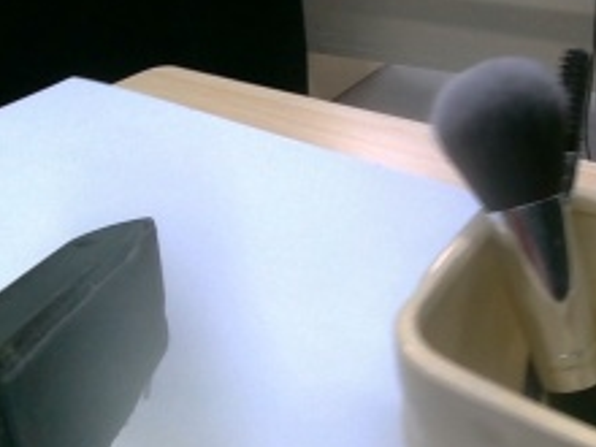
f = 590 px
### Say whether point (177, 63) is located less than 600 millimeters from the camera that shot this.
no

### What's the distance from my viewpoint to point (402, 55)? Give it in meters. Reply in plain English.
From the viewpoint of this photo, point (402, 55) is 1.589 meters away.

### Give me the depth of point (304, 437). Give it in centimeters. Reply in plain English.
The camera is separated from point (304, 437) by 24.1 centimeters.

